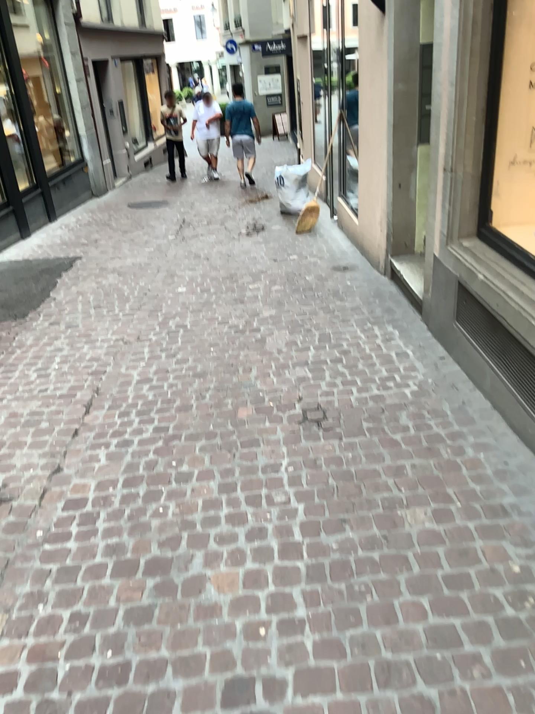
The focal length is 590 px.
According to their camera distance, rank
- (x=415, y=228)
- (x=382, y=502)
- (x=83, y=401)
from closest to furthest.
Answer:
(x=382, y=502), (x=83, y=401), (x=415, y=228)

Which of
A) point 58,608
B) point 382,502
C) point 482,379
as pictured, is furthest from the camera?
point 482,379

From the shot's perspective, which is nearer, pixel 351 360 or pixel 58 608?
pixel 58 608

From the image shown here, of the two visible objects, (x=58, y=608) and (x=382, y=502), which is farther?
(x=382, y=502)

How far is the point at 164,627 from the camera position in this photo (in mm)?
1856

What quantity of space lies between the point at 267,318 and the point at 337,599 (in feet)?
8.53

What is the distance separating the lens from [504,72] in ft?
9.92

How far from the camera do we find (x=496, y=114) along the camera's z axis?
313 cm

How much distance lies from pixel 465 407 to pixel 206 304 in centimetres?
236

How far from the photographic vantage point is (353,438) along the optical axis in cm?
275

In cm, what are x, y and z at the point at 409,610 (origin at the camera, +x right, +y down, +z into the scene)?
(44, 80, 181)

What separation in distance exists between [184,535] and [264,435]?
739 mm

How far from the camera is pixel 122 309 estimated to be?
470cm

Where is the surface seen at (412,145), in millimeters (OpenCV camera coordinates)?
(1105, -1543, 4477)

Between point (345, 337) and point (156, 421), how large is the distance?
4.60ft

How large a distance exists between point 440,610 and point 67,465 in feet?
5.81

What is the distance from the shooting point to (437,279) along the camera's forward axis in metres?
3.55

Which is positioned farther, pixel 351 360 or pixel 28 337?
pixel 28 337

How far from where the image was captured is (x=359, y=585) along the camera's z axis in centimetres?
193

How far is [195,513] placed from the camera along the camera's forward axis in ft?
7.73

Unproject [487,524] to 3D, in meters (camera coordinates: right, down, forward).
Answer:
(0.79, 0.63, 2.12)

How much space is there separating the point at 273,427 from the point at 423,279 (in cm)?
170

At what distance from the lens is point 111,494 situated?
2.53 m
